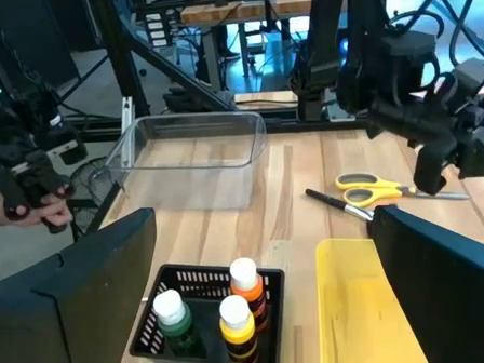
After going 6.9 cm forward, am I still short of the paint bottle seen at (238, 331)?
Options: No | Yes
Yes
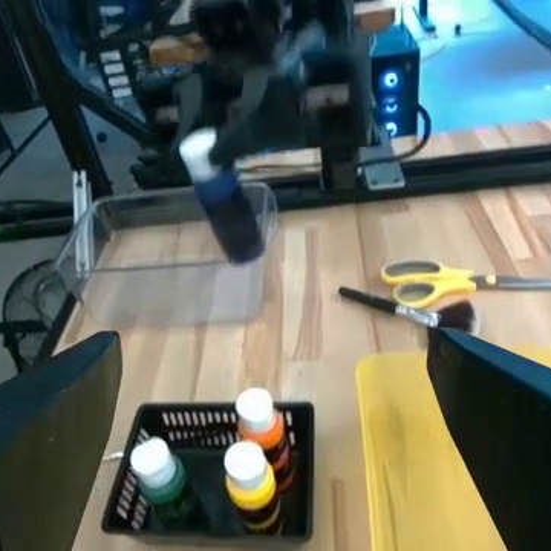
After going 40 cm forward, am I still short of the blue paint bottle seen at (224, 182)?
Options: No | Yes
No
